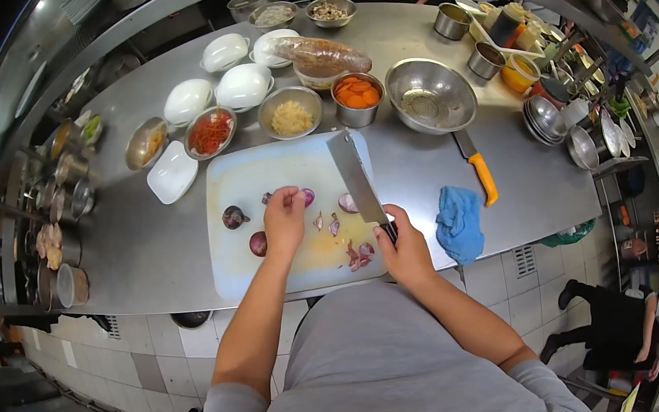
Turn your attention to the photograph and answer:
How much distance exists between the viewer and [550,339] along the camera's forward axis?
1182mm

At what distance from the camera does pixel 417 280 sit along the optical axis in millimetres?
368

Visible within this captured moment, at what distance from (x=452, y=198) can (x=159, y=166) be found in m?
0.772

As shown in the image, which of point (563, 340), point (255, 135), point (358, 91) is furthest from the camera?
point (563, 340)

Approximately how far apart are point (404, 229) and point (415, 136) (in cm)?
36.0

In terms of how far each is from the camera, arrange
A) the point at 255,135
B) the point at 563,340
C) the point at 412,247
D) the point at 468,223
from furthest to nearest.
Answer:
the point at 563,340
the point at 255,135
the point at 468,223
the point at 412,247

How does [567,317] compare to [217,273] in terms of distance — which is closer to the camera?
[217,273]

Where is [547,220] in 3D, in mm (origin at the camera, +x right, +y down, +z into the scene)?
(638, 30, 550)

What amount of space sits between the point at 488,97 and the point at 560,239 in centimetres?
83.7

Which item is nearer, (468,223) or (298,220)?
(298,220)

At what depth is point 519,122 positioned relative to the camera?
0.650 metres

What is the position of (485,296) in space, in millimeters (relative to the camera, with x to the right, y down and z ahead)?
(966, 557, 1306)

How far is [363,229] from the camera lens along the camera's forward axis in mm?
526

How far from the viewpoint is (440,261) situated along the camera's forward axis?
1.774 ft

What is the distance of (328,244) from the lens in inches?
20.85

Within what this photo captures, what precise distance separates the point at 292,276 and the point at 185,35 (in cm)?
229.1

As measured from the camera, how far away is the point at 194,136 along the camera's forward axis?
619 mm

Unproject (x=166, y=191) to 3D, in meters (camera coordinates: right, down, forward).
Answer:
(-0.430, -0.044, 0.576)

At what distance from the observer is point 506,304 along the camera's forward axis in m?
1.283

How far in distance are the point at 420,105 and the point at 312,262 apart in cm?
48.5

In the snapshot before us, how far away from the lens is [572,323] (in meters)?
1.162

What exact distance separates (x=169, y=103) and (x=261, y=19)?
0.416 m

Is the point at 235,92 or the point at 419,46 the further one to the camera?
the point at 419,46
